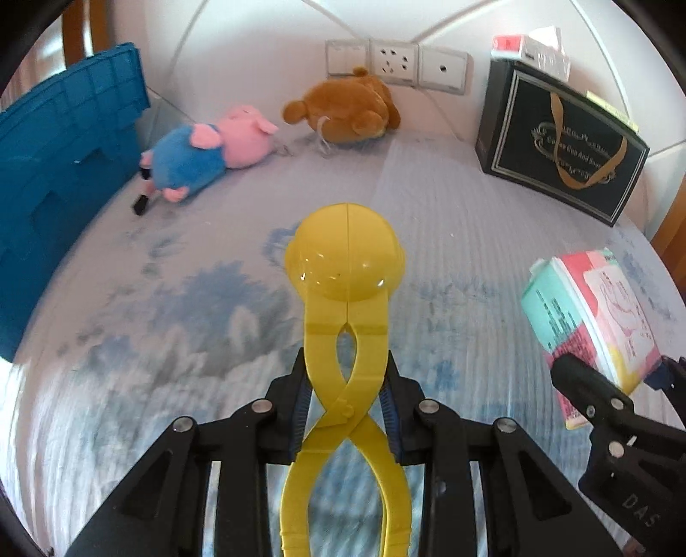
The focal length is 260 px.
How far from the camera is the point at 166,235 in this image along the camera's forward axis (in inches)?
9.88

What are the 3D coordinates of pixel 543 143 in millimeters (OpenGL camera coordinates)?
(275, 199, -238)

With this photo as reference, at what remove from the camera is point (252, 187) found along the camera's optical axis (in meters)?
0.294

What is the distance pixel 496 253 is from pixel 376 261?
0.176 meters

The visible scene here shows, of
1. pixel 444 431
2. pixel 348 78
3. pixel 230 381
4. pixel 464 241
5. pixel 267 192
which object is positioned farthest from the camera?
pixel 348 78

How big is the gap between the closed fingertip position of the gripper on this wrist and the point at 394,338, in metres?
0.054

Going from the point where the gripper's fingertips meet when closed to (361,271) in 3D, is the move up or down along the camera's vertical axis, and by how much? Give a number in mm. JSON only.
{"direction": "up", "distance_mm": 41}

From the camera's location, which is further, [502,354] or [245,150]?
[245,150]

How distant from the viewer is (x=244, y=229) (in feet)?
0.806

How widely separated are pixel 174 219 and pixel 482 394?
0.356m

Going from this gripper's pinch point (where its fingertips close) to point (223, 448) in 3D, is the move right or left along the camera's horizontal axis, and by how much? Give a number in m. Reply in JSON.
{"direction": "left", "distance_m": 0.031}

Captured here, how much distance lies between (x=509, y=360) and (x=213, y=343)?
21.2cm

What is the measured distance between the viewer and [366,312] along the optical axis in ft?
0.333

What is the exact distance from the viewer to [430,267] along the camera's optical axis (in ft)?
0.681

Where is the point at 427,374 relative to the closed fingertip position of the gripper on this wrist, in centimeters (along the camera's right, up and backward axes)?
(5.4, -1.9, -2.4)

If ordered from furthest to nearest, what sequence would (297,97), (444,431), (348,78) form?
(297,97) > (348,78) > (444,431)

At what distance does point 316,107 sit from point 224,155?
13.8 centimetres

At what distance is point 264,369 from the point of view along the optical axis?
6.27 inches

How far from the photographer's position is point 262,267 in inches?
8.40

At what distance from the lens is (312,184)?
0.953ft

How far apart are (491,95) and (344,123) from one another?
0.237m

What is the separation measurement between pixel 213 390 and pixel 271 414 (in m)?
0.103

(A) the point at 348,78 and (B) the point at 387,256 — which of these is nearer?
(B) the point at 387,256

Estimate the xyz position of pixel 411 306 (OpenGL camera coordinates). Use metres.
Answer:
(0.050, -0.013, -0.186)

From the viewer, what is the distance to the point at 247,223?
9.90 inches

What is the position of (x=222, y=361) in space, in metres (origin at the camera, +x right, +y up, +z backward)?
(-0.081, -0.050, -0.162)
